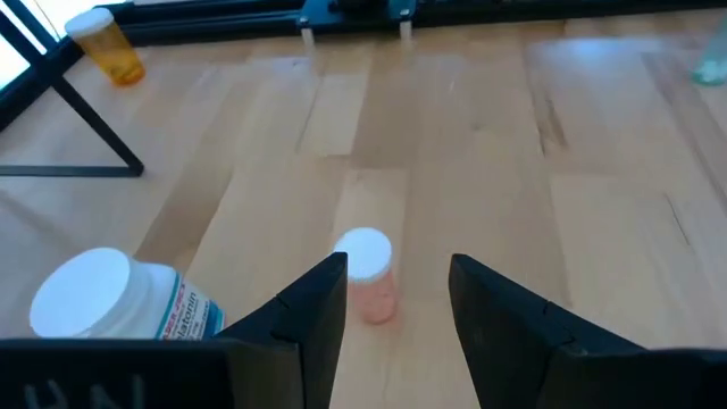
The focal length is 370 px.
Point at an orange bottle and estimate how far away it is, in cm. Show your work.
Pixel: (92, 27)
Edges: (94, 59), (122, 33)
Size in the image = sqrt((122 - 94)^2 + (59 - 33)^2) = 38 px
Real size: about 3.9 cm
Distance from the camera = focal length * real size / size in the image = 370 * 3.9 / 38 = 38.0 cm
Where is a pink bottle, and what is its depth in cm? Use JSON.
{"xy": [365, 242], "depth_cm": 16.8}
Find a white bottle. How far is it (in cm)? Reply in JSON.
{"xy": [109, 295], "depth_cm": 14.2}
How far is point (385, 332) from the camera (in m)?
0.202
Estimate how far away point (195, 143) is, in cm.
32.7
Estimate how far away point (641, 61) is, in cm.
31.0
